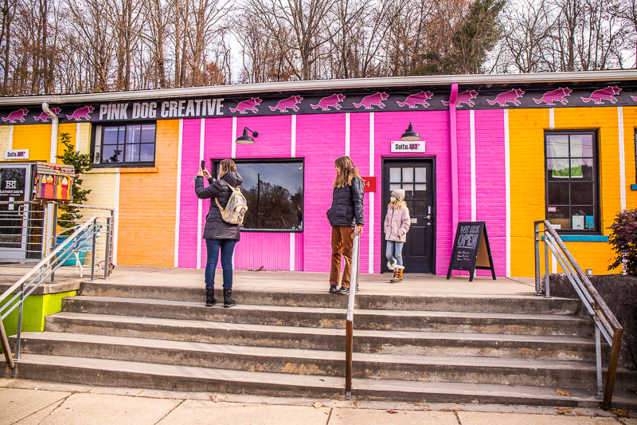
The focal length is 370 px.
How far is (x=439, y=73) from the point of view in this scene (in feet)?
47.0

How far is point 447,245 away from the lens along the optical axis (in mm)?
7227

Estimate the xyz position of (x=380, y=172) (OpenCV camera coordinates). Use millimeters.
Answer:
(1241, -801, 7504)

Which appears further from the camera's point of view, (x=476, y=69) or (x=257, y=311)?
(x=476, y=69)

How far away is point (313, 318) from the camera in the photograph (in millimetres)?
4395

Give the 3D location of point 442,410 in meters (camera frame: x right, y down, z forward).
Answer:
(1.09, 1.73, 3.28)

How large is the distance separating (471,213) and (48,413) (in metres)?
6.89

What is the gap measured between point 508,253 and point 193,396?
605cm

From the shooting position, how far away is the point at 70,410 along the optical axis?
3.33 metres

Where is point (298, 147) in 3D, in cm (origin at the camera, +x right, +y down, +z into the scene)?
(-43, -137, 782)

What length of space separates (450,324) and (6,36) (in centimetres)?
1772

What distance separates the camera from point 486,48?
14.3 m

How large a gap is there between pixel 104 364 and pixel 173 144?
17.5 feet

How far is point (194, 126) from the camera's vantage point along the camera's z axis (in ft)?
26.9

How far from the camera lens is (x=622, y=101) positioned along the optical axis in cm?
706

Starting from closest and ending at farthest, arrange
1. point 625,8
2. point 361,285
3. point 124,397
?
point 124,397 < point 361,285 < point 625,8

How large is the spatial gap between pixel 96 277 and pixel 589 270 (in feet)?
22.1

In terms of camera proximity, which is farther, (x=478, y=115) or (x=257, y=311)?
(x=478, y=115)

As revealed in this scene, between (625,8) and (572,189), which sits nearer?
(572,189)

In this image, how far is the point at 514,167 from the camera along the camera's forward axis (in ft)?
23.7

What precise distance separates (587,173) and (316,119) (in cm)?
539

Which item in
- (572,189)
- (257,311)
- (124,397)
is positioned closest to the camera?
(124,397)

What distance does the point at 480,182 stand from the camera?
7.27 meters
